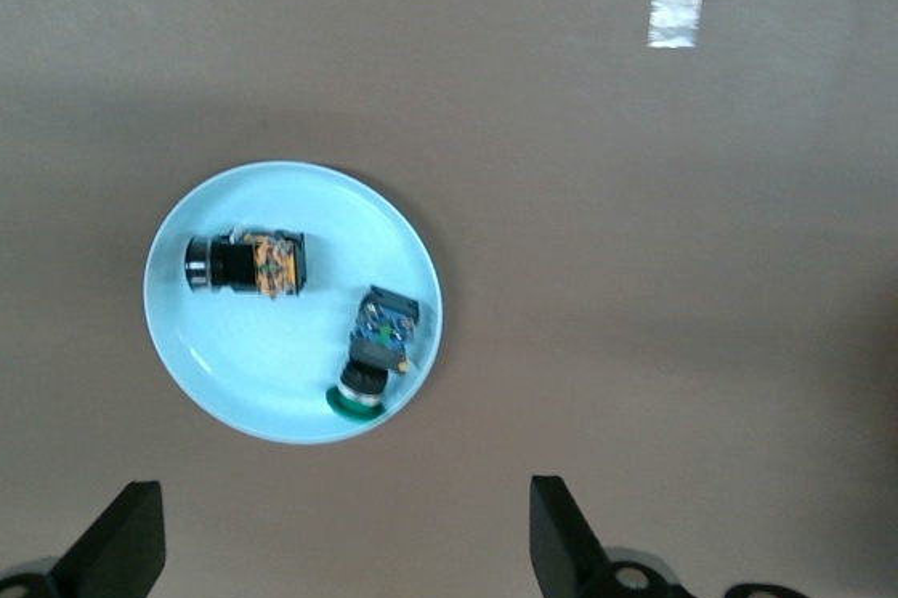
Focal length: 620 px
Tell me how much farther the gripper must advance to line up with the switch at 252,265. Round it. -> 8 in along the approach axis.
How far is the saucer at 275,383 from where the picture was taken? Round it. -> I'd estimate 16 in.
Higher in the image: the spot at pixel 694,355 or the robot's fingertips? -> In the image, the spot at pixel 694,355 appears higher than the robot's fingertips.
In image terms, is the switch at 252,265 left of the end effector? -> Yes.
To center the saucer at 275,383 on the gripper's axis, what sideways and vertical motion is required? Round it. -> Move the gripper 3 in to the left and 2 in down.
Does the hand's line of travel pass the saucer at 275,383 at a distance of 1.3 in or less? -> No.
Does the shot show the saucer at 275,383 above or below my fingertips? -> In the shot, the saucer at 275,383 is above the fingertips.
